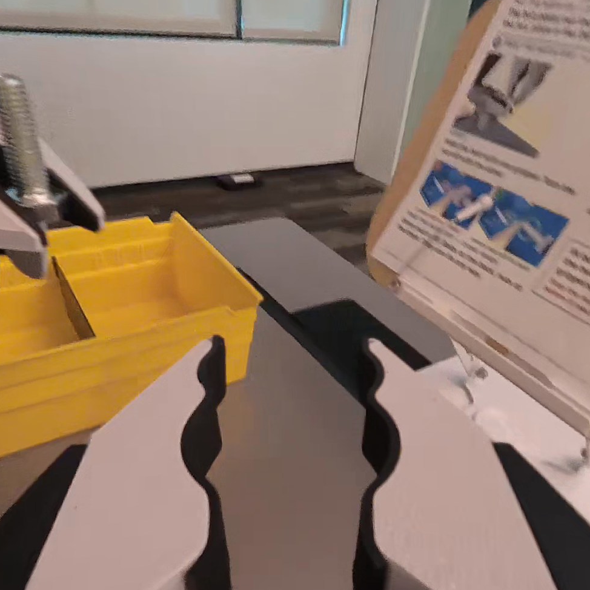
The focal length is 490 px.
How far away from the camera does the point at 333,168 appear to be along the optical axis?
3816 mm

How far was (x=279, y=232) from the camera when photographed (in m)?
0.834

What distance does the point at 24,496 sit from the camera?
0.077 m

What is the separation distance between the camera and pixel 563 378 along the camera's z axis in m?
0.305

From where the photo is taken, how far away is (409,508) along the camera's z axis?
0.242 ft

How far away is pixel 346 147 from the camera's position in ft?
12.248

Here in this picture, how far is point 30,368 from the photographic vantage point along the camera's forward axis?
36.0 cm

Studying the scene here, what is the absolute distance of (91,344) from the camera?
1.234ft
